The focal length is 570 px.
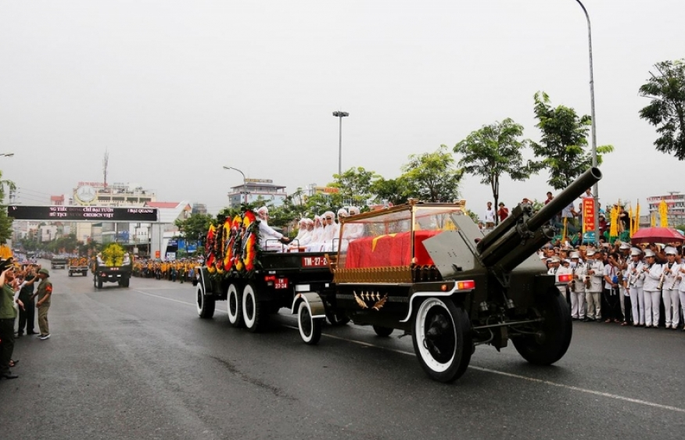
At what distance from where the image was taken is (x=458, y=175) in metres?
28.8

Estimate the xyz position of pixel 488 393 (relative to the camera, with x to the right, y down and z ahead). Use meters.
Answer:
(1.66, 1.98, 6.59)

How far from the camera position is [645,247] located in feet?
44.1

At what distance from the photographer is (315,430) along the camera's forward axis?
540cm

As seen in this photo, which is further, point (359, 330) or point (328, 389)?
point (359, 330)

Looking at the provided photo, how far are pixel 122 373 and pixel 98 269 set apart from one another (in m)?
26.7

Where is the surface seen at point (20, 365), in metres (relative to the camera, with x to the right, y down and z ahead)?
(-5.13, 2.32, 9.05)

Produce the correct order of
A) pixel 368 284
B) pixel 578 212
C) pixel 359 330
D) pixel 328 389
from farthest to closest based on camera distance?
pixel 578 212 → pixel 359 330 → pixel 368 284 → pixel 328 389

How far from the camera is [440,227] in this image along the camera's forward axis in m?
8.45

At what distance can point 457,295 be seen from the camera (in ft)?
23.6

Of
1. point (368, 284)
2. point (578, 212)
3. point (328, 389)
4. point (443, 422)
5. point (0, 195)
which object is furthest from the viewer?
point (0, 195)

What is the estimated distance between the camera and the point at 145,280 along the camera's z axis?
147 ft

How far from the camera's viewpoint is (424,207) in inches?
334

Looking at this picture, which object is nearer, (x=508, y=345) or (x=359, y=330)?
(x=508, y=345)

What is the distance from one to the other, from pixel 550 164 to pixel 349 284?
14907mm

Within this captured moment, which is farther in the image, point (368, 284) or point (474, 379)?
point (368, 284)

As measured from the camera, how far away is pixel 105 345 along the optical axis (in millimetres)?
10778

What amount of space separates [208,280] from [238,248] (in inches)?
115

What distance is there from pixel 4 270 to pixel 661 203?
18279mm

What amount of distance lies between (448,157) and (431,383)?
2295 cm

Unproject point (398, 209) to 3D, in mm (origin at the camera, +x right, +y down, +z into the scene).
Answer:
(853, -155, 8751)

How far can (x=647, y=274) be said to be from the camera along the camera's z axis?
41.4 ft

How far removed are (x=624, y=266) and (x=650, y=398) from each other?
8235mm
